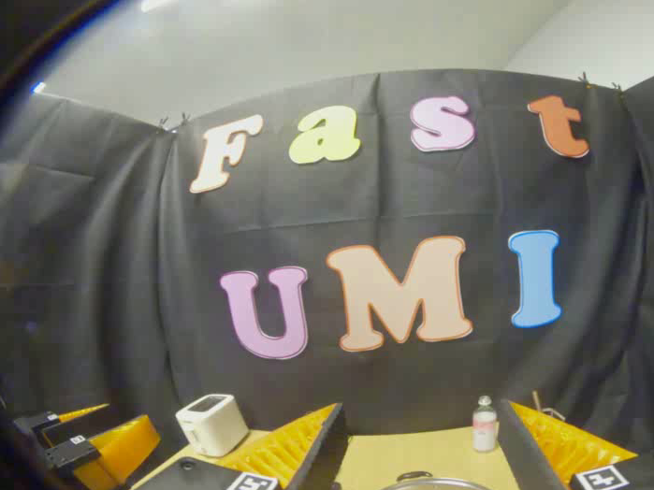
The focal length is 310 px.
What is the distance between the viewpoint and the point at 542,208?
728mm

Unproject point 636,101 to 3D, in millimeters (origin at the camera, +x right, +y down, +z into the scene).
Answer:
(1086, -742, 566)

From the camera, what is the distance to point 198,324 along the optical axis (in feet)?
2.723

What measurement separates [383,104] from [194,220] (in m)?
0.711

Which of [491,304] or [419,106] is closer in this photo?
[491,304]

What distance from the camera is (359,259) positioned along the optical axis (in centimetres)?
80.9

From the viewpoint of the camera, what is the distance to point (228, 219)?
0.890 meters

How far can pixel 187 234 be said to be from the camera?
0.867m

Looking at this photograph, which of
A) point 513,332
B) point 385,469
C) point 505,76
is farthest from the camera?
point 505,76

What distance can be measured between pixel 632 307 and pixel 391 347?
2.766 ft

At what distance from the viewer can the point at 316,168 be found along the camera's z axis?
2.900 ft

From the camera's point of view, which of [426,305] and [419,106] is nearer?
[426,305]

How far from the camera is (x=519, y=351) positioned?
0.689 metres

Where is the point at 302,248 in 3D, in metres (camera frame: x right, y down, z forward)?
(-0.070, 0.009, 0.854)

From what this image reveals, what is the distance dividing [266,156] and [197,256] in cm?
39.6

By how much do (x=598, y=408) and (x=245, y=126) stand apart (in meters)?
1.674

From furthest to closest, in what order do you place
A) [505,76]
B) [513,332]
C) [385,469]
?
[505,76], [513,332], [385,469]

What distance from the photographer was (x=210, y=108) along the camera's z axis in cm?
108.6

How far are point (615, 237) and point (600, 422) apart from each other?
2.556 ft

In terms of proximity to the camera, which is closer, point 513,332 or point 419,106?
point 513,332

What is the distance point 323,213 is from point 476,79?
0.767 m

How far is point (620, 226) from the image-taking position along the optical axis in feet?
2.035

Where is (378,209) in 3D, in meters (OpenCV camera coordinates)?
(0.139, -0.112, 0.825)
